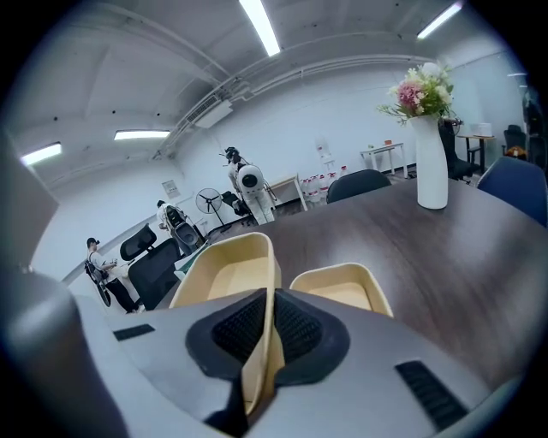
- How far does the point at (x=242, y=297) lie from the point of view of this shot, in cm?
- 8.9 cm
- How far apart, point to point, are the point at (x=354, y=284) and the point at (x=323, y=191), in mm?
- 2784 mm
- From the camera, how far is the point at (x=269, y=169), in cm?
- 302.8 cm
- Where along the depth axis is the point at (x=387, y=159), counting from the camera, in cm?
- 226.5 cm
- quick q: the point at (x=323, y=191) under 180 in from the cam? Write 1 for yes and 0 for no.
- 1
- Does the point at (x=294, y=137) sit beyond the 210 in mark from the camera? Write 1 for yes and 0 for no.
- 0
